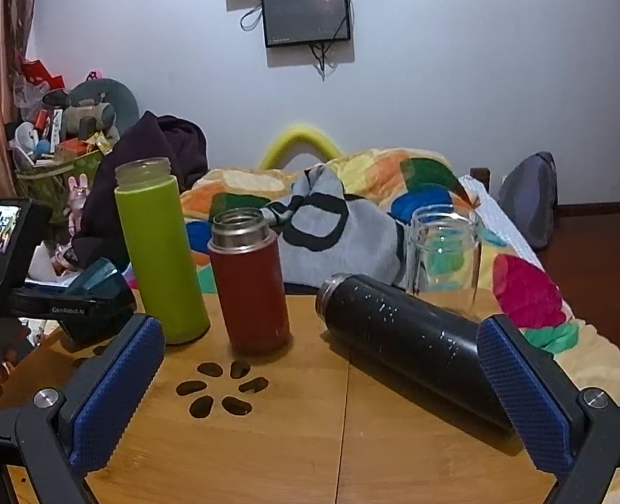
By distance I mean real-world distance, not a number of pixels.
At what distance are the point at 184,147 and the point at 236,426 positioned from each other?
3.291 feet

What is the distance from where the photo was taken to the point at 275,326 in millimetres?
337

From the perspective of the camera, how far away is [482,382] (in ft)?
0.72

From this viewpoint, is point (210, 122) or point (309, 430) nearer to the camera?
point (309, 430)

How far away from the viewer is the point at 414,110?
1.69 metres

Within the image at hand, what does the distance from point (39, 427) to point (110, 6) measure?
2.29 metres

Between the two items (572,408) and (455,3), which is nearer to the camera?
(572,408)

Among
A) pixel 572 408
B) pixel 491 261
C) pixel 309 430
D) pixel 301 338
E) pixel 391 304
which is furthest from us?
pixel 491 261

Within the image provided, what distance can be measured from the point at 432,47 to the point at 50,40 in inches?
89.00

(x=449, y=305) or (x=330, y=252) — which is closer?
(x=449, y=305)

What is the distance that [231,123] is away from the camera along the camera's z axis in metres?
1.82

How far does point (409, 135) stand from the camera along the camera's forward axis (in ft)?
5.76

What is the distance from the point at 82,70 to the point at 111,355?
2351mm

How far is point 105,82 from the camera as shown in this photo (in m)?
1.67

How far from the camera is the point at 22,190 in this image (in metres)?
1.60

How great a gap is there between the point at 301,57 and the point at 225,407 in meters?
1.71

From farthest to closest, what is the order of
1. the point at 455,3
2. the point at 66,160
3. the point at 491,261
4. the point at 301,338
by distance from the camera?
the point at 66,160 → the point at 455,3 → the point at 491,261 → the point at 301,338

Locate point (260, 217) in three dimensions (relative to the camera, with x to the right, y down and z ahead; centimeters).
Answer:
(-4.1, -2.9, 31.2)

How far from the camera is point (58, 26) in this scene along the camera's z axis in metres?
1.59

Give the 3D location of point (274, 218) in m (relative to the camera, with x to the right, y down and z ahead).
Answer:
(-0.068, -0.065, 0.716)

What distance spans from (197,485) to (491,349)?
216 mm

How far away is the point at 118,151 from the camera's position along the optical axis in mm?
1001

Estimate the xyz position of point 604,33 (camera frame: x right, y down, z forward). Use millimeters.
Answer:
(1632, -1149, 1299)
